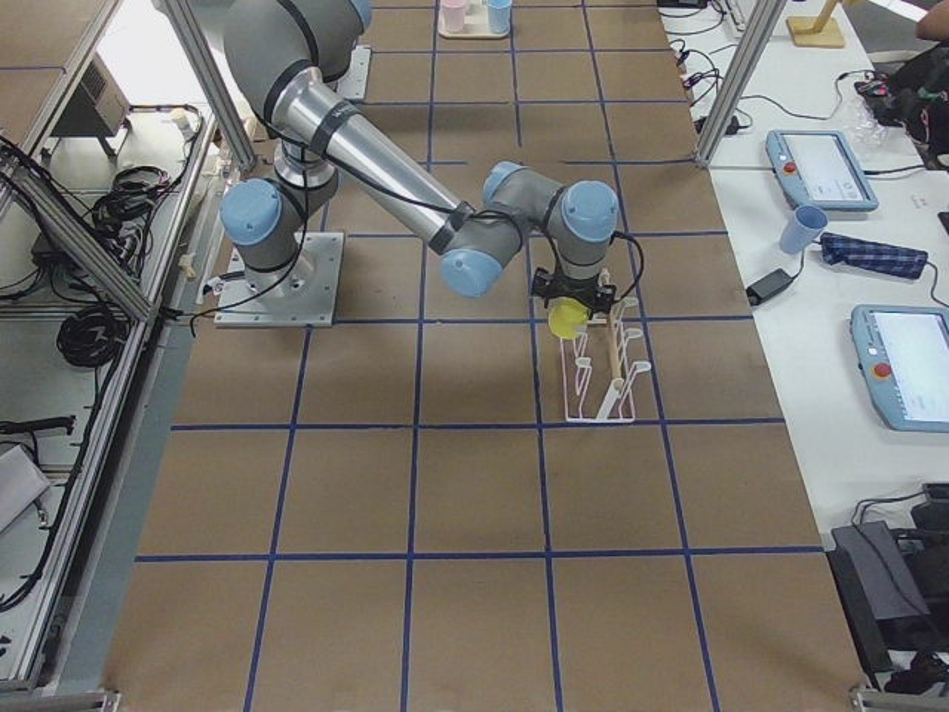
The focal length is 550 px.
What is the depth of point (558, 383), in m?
1.103
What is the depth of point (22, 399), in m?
1.803
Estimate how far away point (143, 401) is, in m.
1.969
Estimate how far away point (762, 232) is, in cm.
139.7
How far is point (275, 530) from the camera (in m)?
0.970
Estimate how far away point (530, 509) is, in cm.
98.2
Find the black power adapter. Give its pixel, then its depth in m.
(774, 281), 1.296 m
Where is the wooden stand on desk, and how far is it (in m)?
(820, 31), 1.794 m
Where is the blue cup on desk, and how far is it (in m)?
(804, 224), 1.294 m
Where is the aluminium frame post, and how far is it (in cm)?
(759, 40), 111.3 cm
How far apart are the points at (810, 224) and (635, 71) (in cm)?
68.7
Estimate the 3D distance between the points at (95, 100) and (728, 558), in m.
2.636
